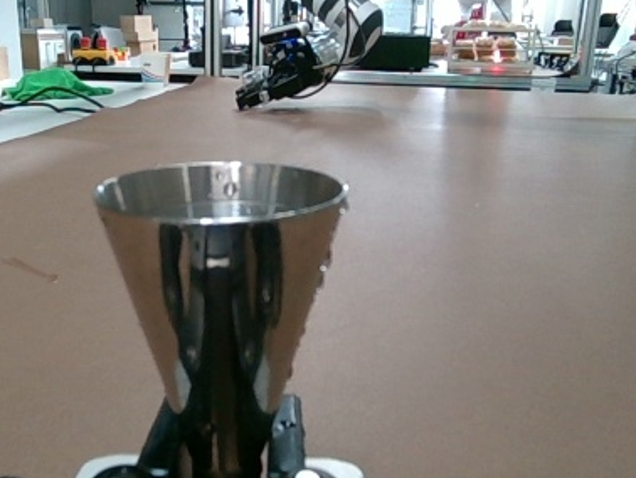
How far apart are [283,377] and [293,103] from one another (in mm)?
1238

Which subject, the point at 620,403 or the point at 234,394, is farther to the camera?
the point at 620,403

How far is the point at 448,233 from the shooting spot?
20.07 inches

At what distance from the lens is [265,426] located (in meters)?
0.122

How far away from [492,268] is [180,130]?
24.29 inches

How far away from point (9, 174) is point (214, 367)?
1.998 feet

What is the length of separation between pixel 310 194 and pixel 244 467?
5.3cm

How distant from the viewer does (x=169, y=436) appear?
0.143m

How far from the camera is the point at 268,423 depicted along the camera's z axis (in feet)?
0.404

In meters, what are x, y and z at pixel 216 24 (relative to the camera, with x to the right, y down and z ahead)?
(-0.279, -0.586, 1.740)

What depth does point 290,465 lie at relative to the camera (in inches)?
5.17

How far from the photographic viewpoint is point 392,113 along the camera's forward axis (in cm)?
118.8

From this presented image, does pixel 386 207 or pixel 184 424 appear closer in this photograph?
pixel 184 424

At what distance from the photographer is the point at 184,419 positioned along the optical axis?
0.120 meters

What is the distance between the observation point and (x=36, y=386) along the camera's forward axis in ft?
0.899

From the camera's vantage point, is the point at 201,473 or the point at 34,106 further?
the point at 34,106

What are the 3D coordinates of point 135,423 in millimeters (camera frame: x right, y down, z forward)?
(-72, 72, 253)
